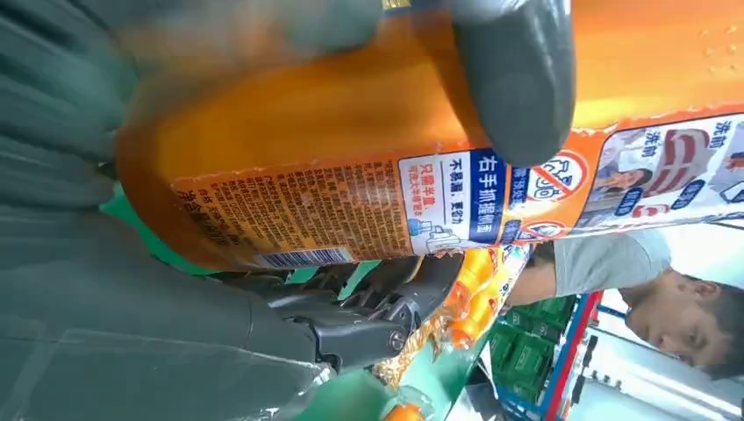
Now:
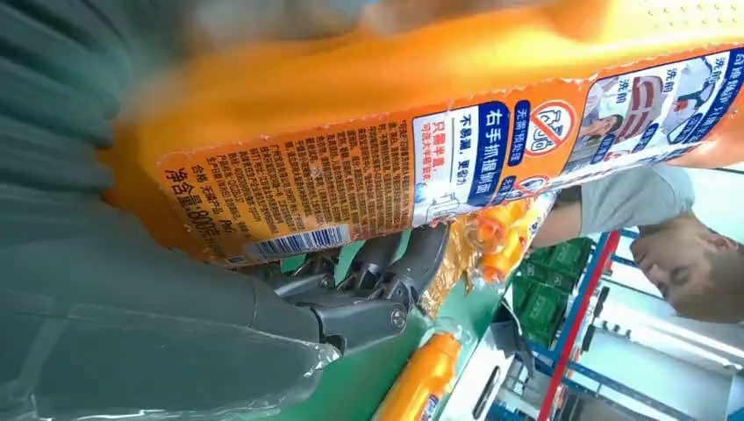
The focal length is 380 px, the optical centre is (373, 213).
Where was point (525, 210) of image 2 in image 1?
[492, 272]
